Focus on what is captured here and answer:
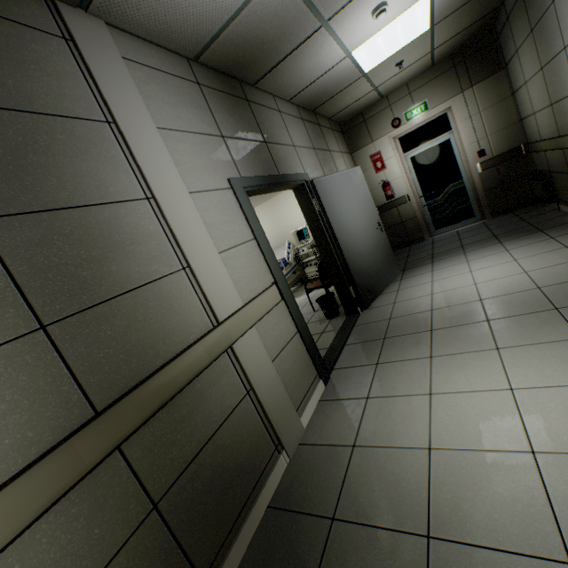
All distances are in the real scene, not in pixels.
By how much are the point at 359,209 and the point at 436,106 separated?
10.9 ft

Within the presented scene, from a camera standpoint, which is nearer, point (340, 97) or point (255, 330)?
point (255, 330)

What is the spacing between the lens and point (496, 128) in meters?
5.56

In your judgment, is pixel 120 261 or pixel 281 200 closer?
pixel 120 261

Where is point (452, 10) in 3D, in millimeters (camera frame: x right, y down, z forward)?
(2237, -3642, 3777)

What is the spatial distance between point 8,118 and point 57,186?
335mm

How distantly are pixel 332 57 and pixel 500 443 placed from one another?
428 cm

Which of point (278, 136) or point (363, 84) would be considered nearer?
point (278, 136)

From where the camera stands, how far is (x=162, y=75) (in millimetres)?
2217

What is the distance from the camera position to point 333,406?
8.23 ft

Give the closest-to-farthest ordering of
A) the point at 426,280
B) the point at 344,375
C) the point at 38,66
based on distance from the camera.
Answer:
the point at 38,66 → the point at 344,375 → the point at 426,280

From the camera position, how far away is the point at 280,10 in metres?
2.45

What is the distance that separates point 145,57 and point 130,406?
7.94 ft

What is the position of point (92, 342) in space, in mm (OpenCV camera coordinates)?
(-895, 272, 1329)

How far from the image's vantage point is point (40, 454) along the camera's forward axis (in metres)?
1.08

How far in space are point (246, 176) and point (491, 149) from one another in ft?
18.5

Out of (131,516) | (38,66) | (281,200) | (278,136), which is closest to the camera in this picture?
(131,516)

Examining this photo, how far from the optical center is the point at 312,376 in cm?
276

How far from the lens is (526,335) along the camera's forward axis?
230 cm

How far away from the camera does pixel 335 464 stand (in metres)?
1.93

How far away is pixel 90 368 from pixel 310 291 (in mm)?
4271

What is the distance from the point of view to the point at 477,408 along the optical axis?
1.86 meters

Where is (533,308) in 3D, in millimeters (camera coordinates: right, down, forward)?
(2278, 223, 2590)
